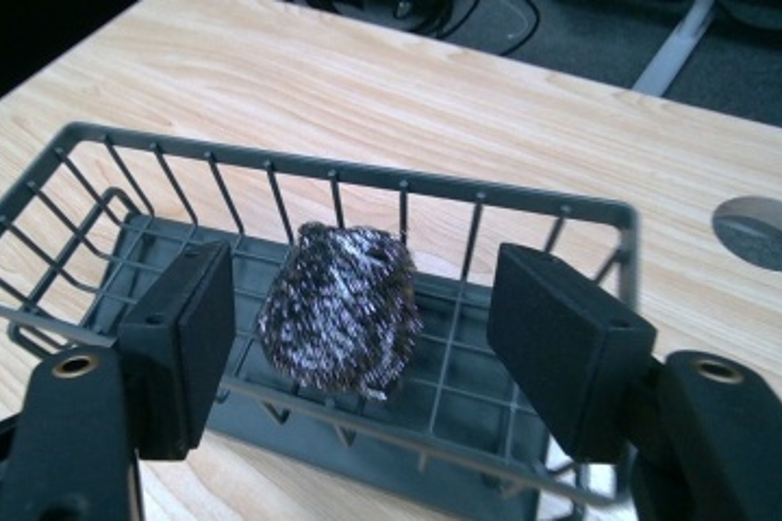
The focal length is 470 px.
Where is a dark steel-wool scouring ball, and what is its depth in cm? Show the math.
Position in the image: (339, 324)
Opposite edges: (318, 388), (370, 229)
Size in pixels = sqrt((370 - 318)**2 + (388 - 229)**2) = 167 px
Actual size ~ 5.2 cm
Depth = focal length * actual size / size in pixels = 470 * 5.2 / 167 = 14.6 cm
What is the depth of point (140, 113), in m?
0.373
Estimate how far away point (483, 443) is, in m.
0.185
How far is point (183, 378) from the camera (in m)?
0.072
